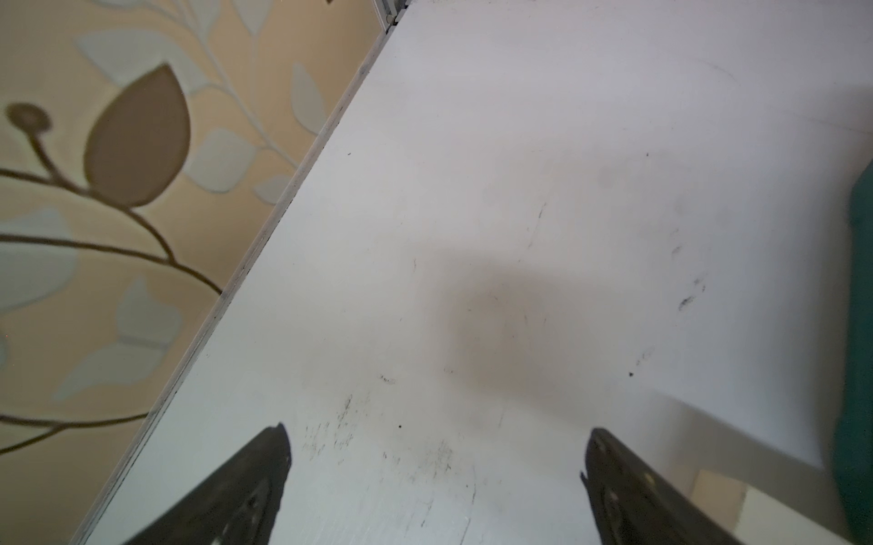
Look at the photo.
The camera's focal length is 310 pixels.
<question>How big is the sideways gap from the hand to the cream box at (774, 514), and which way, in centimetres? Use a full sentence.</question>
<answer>The lateral move that lines the hand up with the cream box at (774, 514) is 12.0 centimetres to the right.</answer>
